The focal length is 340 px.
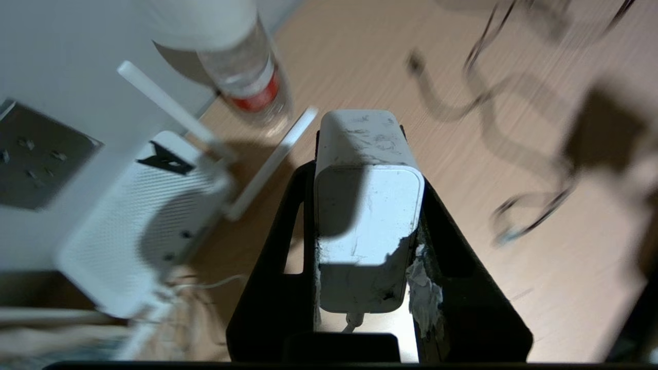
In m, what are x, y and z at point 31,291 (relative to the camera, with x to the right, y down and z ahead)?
(-0.341, 0.117, 0.377)

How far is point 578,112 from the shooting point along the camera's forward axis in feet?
1.423

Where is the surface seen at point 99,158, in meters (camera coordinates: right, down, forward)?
(-0.244, -0.034, 0.351)

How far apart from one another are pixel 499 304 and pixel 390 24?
0.505m

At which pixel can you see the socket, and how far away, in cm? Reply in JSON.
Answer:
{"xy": [36, 160], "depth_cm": 28.8}

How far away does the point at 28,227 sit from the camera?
32.4 cm

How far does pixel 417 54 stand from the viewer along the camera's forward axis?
478mm

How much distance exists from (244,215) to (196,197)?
6.4 cm

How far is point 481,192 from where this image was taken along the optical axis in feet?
1.379

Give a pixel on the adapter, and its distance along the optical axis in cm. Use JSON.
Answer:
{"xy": [367, 205], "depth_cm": 9.5}

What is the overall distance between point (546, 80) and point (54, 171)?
586 millimetres

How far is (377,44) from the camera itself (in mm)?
488

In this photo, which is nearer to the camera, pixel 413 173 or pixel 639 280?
pixel 413 173

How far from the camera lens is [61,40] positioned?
10.00 inches

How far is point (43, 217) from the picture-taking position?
0.333m

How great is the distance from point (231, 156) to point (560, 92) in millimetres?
448

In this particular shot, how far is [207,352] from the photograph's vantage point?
1.318ft

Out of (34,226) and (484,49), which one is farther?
(484,49)

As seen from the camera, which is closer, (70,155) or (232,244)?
(70,155)
